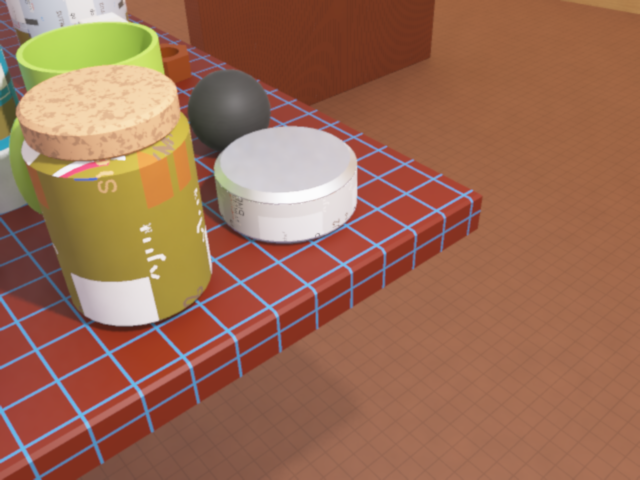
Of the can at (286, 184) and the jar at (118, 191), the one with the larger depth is the can.
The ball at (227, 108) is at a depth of four hundred twenty-five millimetres.
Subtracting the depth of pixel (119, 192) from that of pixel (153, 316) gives forty-five millimetres.
